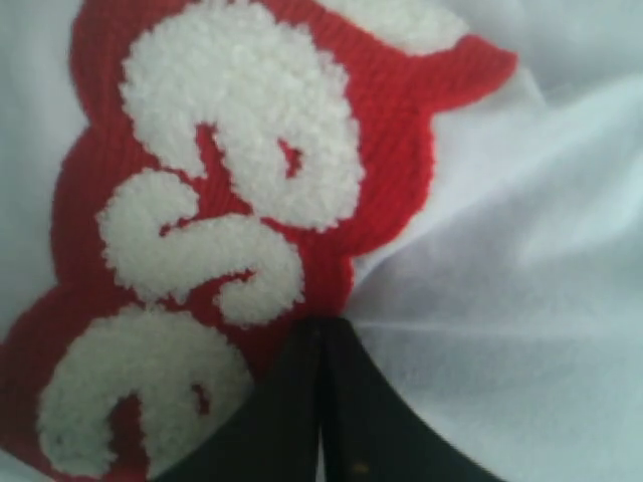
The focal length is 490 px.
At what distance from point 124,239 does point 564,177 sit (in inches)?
4.03

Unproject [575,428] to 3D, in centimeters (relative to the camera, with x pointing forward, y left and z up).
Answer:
(12.5, -6.4, -5.2)

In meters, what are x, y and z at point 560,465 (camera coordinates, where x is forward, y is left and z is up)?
(0.126, -0.061, -0.062)

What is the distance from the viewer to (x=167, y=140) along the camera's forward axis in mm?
106

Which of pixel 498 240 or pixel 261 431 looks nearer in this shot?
pixel 261 431

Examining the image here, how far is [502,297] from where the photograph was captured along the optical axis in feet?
0.40

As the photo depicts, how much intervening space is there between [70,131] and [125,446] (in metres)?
0.07

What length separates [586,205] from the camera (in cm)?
11.9

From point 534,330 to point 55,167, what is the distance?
0.382 feet

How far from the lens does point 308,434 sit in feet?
0.24

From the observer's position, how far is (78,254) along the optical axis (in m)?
0.11

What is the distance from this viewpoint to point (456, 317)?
0.12m

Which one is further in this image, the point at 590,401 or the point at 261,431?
the point at 590,401

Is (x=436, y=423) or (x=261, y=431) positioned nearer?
(x=261, y=431)

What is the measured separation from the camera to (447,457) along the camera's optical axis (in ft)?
0.22

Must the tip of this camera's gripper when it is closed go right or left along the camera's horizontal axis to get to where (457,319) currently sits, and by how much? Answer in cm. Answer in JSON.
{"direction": "right", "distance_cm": 3.4}

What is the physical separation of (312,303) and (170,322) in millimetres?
33

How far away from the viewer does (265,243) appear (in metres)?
0.11

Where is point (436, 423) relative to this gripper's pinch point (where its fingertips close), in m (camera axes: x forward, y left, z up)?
(0.003, -0.029, -0.018)

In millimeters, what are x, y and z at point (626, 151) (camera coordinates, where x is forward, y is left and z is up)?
(116, -71, 16)

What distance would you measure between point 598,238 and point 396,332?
0.175ft

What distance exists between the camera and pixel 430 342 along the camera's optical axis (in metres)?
0.12

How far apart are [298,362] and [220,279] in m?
0.03

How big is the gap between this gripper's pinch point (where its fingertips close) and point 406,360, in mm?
22
